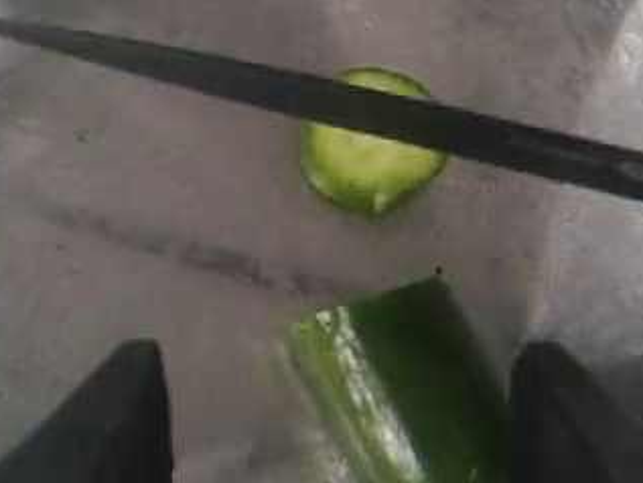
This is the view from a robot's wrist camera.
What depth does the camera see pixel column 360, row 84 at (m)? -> 0.190
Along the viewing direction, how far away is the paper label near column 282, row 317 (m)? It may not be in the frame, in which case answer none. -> none
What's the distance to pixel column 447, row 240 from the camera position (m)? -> 0.192
